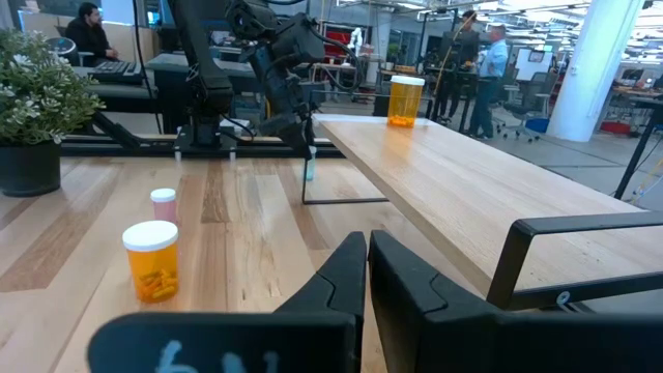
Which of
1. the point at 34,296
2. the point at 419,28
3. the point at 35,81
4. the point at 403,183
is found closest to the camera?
the point at 403,183

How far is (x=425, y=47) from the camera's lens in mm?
4034

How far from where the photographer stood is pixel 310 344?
0.04 m

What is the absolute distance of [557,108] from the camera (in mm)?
3911

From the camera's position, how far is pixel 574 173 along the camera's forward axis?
307.8 cm

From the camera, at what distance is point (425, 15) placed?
3911 millimetres

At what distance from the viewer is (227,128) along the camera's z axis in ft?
2.55

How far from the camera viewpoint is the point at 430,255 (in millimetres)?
445

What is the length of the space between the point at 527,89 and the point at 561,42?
1.996ft

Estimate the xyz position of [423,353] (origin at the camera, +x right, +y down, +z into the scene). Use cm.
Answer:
(1.6, 2.9, 5.8)

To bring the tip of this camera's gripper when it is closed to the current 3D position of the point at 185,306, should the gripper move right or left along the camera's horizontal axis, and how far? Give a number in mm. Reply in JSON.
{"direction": "left", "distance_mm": 152}

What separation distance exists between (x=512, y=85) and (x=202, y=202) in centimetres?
453.2

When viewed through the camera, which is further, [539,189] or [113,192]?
[113,192]

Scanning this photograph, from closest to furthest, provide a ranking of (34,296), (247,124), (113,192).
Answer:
(34,296), (113,192), (247,124)

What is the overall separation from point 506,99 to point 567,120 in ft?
2.37

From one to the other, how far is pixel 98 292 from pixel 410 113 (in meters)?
0.42

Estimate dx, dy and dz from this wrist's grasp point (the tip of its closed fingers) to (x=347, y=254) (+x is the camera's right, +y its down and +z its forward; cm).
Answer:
(-0.7, -0.2, -2.4)

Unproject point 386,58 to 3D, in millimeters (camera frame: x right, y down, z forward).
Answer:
(657, -1617, 4143)

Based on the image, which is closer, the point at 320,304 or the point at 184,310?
the point at 320,304

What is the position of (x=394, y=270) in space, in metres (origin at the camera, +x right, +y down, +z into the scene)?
(0.014, 0.018, 0.076)

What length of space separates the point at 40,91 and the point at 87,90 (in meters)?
0.09

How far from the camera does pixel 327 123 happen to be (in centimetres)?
44.2

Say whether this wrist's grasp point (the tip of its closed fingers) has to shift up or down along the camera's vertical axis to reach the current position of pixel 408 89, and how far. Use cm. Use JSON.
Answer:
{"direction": "up", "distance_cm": 15.2}

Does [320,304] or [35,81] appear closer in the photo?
[320,304]

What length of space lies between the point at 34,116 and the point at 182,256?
257 millimetres

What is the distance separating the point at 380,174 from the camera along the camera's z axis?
278 millimetres

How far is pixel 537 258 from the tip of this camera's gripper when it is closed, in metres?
0.12
